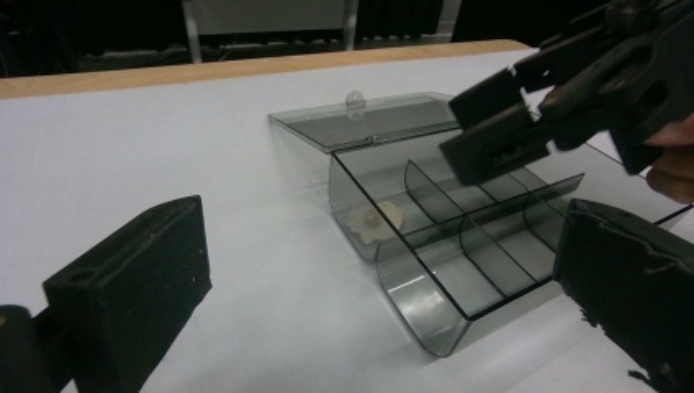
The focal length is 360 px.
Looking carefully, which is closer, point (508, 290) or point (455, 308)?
point (455, 308)

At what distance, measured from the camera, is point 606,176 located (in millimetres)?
243

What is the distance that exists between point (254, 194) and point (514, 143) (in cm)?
16.4

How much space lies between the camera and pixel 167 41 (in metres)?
1.94

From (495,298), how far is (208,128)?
25.0 cm

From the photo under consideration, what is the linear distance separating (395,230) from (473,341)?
0.07 metres

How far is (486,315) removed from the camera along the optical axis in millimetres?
138

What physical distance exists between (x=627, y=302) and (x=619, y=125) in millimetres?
85

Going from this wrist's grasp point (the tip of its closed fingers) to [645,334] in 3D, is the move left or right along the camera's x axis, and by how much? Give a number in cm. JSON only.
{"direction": "right", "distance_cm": 4.4}

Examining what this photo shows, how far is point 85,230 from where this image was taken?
204 millimetres

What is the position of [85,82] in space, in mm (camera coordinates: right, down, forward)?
(-273, -119, 368)

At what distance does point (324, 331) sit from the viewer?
173 millimetres

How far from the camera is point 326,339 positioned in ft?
0.56

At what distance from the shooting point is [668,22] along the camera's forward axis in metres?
0.13

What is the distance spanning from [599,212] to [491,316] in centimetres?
8.5

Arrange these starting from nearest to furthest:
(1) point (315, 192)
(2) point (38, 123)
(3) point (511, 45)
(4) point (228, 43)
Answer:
(1) point (315, 192) < (2) point (38, 123) < (3) point (511, 45) < (4) point (228, 43)

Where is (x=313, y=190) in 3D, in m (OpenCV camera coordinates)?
(-0.024, -0.004, 0.250)

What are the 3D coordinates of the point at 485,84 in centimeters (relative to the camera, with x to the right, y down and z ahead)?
(8.1, -6.6, 20.9)

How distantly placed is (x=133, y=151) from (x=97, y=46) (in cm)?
203.5

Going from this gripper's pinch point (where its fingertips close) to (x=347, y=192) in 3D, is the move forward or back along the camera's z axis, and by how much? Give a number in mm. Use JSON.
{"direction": "forward", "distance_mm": 89}

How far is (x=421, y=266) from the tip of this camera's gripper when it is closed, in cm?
5.0

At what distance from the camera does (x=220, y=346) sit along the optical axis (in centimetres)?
16.2

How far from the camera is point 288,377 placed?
15.5cm

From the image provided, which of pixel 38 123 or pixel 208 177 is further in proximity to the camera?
pixel 38 123

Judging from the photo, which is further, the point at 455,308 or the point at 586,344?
the point at 586,344

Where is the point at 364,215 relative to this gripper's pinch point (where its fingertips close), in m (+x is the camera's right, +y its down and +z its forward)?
(0.000, 0.002, 0.078)

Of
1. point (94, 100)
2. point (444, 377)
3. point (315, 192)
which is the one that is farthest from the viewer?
point (94, 100)
